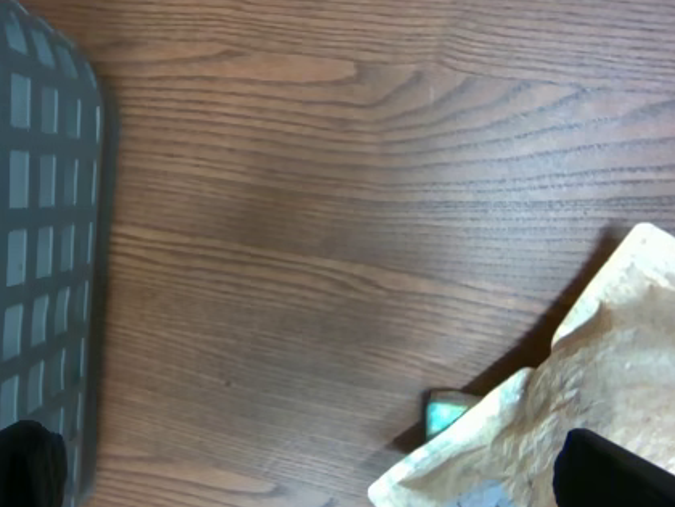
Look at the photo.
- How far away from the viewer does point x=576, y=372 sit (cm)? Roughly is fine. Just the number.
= 27
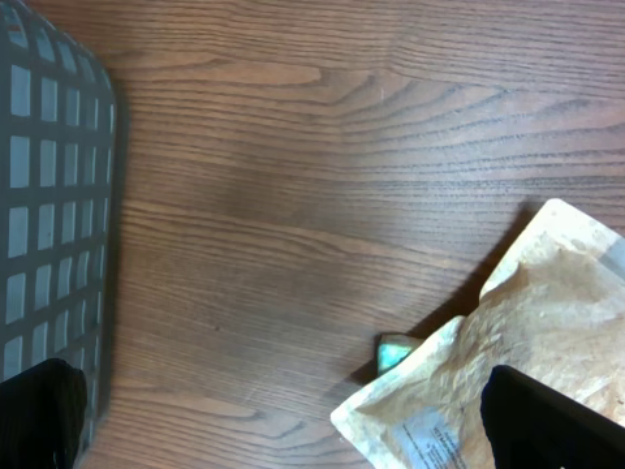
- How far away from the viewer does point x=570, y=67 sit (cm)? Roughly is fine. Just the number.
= 30
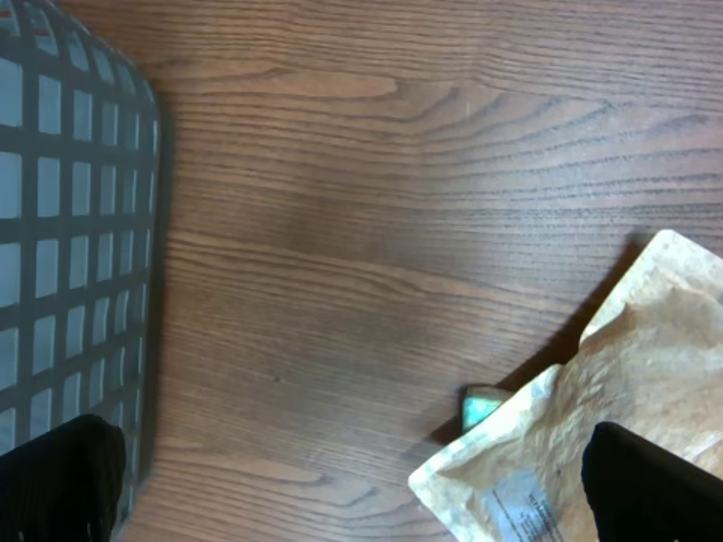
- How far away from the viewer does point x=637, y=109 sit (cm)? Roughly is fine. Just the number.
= 30
